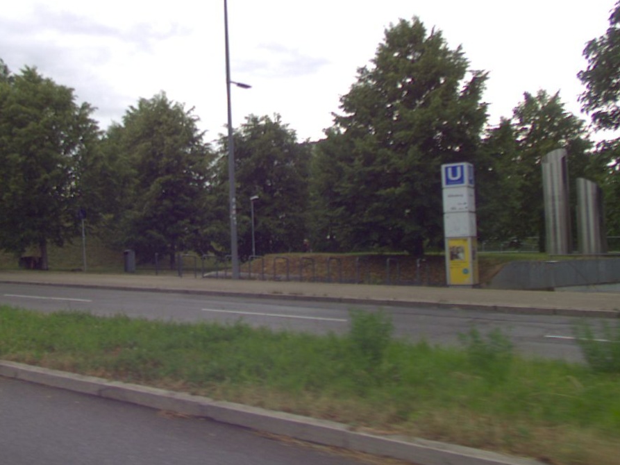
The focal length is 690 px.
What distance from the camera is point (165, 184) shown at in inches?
1285

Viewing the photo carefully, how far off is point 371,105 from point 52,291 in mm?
12801

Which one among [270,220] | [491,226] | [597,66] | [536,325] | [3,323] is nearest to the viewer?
[3,323]

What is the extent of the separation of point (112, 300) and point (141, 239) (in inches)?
663

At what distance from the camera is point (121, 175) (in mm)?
29984

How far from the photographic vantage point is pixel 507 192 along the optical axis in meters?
24.2

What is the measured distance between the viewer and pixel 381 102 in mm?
25485

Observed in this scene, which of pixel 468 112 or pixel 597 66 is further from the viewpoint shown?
pixel 597 66

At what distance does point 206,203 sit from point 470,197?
47.3 ft

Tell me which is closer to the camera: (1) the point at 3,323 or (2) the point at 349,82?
(1) the point at 3,323

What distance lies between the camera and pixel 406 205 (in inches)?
925

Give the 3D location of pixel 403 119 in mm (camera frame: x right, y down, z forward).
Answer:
(3526, -4274, 27885)

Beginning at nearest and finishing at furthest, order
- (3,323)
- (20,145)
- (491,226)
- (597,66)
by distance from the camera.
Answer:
(3,323)
(20,145)
(491,226)
(597,66)

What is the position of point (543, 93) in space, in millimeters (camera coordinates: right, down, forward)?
(12461, -7402, 40475)

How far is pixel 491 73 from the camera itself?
24717 millimetres

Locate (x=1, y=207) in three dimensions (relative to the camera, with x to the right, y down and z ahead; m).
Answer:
(-12.39, -0.98, 26.29)

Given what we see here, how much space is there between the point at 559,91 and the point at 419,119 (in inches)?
766

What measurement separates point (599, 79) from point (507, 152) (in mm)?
11083

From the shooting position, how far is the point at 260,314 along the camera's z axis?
43.6 ft

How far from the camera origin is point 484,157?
2375 cm

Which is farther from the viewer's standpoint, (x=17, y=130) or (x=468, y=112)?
(x=17, y=130)

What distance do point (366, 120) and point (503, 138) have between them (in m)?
4.61

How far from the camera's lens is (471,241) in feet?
72.5
